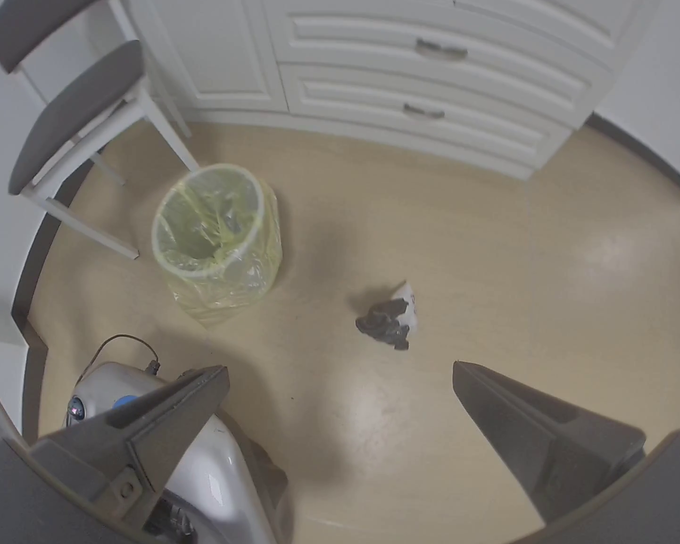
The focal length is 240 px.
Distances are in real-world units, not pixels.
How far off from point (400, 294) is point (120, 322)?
808mm

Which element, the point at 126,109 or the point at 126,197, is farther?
the point at 126,197

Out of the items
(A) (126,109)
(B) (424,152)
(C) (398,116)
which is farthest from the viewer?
(B) (424,152)

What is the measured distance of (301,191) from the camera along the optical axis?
0.67 meters

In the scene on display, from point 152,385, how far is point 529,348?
0.82 metres

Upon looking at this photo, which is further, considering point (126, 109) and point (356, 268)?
point (356, 268)

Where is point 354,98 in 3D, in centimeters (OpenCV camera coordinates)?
(4.2, -46.4, 56.2)

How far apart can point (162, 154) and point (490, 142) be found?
1.14 m

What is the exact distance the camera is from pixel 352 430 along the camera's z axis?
1.646 ft

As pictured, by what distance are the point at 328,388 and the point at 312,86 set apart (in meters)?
0.77

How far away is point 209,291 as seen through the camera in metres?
0.38

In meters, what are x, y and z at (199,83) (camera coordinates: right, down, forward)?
(-0.464, -0.603, 0.587)

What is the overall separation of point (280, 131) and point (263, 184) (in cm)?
44.4

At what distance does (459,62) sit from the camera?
379 millimetres

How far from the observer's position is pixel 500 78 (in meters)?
0.38

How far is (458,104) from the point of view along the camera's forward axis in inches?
19.15

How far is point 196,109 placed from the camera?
716 millimetres

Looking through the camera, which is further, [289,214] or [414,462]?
[289,214]

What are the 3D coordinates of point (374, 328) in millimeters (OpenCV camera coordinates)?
(62, 100, 431)

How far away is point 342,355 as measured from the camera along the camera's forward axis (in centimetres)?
54.9

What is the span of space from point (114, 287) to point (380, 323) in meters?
0.81

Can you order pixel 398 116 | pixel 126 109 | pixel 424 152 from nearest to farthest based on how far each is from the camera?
pixel 126 109 < pixel 398 116 < pixel 424 152

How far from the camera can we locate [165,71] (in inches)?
21.02
